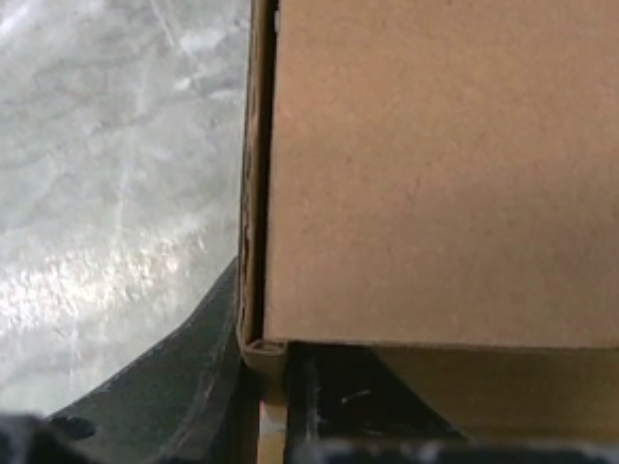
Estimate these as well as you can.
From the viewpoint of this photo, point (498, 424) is 7.2 inches away.
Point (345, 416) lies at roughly 3.2 inches from the camera.
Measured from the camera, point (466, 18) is 3.7 inches away.
